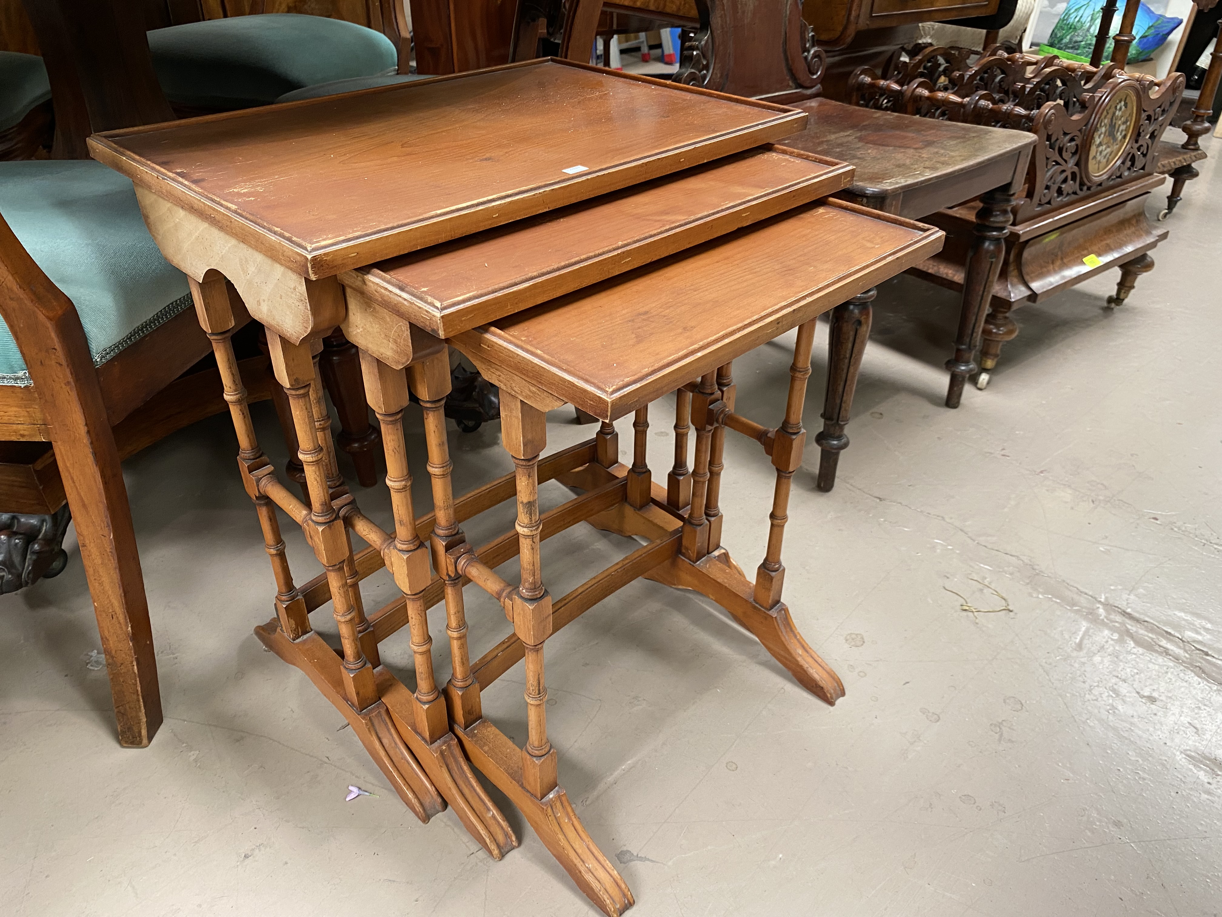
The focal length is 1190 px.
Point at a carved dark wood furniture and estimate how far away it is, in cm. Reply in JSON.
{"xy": [1058, 176], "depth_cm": 178.5}
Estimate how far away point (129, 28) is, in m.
1.418
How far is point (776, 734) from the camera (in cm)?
124.5
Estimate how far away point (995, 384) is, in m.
1.923
